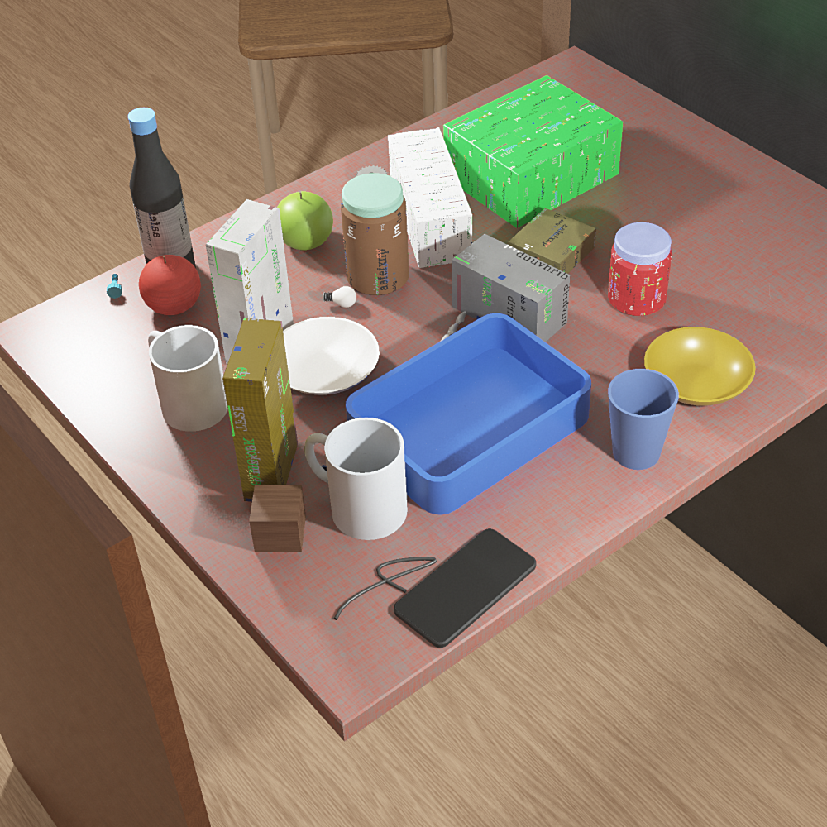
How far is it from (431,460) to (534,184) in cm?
44.7

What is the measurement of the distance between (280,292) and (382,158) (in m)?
0.384

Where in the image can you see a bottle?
(157,193)

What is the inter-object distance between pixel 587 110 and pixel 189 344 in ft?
2.083

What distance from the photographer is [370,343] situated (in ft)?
5.371

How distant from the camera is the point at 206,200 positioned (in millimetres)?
3259

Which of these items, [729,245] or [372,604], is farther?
[729,245]

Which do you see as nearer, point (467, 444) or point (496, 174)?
point (467, 444)

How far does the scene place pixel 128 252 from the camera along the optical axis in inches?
123.34

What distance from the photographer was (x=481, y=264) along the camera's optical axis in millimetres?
1647

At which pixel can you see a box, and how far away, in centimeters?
[510, 286], 161.7 centimeters

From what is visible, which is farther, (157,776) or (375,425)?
(375,425)

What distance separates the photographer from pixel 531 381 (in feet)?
5.281

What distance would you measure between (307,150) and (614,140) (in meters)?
1.652

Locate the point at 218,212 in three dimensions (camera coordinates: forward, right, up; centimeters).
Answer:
(322.7, -44.5, 46.0)

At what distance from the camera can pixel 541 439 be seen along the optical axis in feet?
4.981

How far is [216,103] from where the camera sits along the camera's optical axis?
354.4 cm

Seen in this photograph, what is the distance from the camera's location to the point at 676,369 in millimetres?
1615

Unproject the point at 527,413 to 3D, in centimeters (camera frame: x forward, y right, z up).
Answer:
(157.4, 12.7, 0.0)
